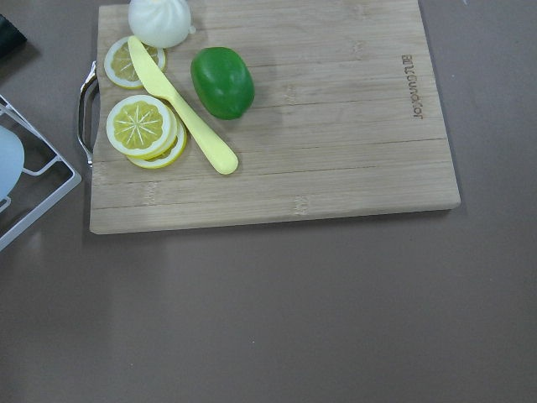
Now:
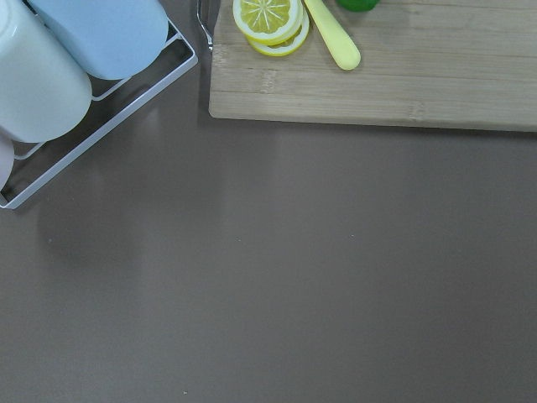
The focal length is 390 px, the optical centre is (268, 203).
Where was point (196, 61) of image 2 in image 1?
[80, 179]
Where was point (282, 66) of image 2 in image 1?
[162, 177]
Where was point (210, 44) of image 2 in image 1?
[90, 163]
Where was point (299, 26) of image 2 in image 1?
[175, 138]
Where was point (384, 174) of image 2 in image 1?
[278, 272]
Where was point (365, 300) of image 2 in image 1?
out of view
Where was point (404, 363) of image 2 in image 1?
out of view
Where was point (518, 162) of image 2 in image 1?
[410, 243]
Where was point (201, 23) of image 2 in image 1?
[82, 144]
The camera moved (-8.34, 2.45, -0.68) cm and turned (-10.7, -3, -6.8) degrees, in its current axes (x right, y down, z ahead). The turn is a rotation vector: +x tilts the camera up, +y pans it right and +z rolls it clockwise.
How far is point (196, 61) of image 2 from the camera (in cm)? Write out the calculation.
Match in image 1: (80, 179)
Lens distortion: small
Corrected for the turn = (80, 179) rotated by (10.7, 3, 6.8) degrees = (107, 84)
Parallax in x = 107 - 196 = -89 px
Pixels from centre = 107 - 268 = -161 px
Depth = (focal length * move right - pixels from centre * move ahead) / parallax = (390 * (-8.34) - (-161) * (-0.68)) / (-89) = (-3252.6 - 109.48) / (-89) = -3362.08 / (-89) = 37.8 cm
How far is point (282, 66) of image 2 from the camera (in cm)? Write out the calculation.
Match in image 1: (162, 177)
Lens distortion: small
Corrected for the turn = (162, 177) rotated by (10.7, 3, 6.8) degrees = (189, 91)
Parallax in x = 189 - 282 = -93 px
Pixels from centre = 189 - 268 = -79 px
Depth = (focal length * move right - pixels from centre * move ahead) / parallax = (390 * (-8.34) - (-79) * (-0.68)) / (-93) = (-3252.6 - 53.72) / (-93) = -3306.32 / (-93) = 35.6 cm
